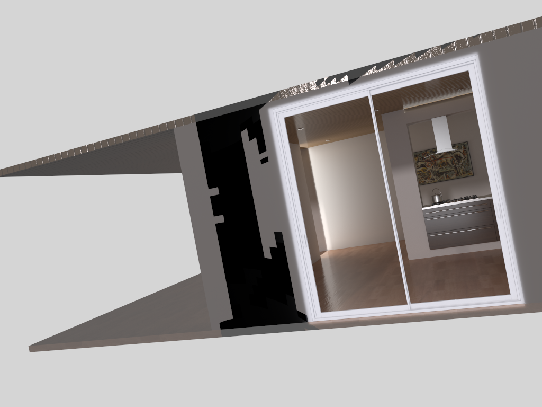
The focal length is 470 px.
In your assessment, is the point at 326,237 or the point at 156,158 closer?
the point at 156,158

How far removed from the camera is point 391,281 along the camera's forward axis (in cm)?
708

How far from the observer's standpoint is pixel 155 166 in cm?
996

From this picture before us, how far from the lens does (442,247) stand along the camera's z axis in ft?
27.1

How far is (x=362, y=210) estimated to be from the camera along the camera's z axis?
1174 centimetres

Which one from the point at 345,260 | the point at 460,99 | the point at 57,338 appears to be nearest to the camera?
the point at 57,338

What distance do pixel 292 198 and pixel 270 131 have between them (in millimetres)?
851

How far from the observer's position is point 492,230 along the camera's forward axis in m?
7.97

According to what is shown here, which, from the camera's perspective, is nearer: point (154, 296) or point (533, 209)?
point (533, 209)

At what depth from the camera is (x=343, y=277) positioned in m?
8.06

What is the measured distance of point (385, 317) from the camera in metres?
5.35

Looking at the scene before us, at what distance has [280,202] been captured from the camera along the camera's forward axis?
18.7ft

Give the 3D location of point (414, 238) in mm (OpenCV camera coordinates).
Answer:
(2603, 628, 8502)

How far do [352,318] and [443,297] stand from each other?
3.79ft

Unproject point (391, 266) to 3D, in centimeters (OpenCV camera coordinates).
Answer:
(213, 111, 829)

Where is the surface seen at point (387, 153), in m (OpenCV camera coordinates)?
(2.83, -1.22, 11.43)

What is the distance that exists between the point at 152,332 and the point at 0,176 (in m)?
3.47

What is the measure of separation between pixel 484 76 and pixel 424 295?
8.84 ft

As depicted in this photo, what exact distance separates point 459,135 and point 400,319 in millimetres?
6866

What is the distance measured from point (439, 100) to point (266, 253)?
14.8 feet

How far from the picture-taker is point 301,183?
34.7 ft

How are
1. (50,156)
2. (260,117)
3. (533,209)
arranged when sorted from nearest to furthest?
(533,209), (260,117), (50,156)

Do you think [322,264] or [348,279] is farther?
[322,264]
